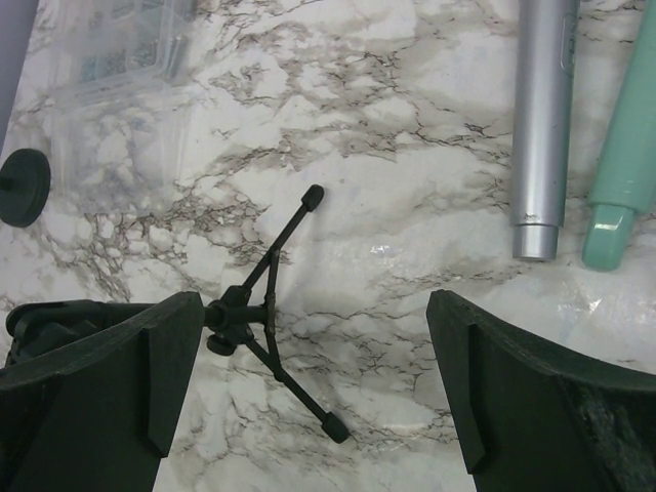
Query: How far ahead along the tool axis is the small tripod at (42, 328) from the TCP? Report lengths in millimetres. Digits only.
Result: 5
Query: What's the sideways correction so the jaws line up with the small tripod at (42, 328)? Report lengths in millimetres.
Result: left: 120
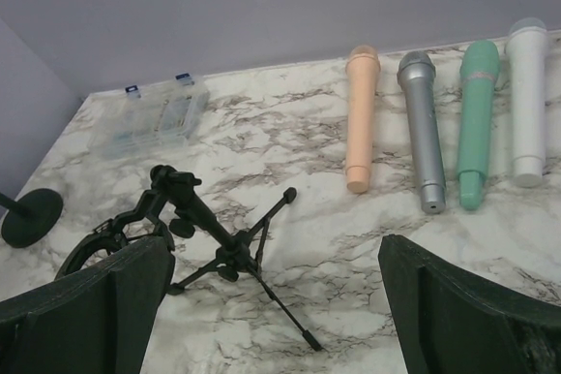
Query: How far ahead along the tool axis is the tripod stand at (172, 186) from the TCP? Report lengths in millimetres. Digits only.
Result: 113
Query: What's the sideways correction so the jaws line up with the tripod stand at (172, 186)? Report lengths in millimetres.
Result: left: 82
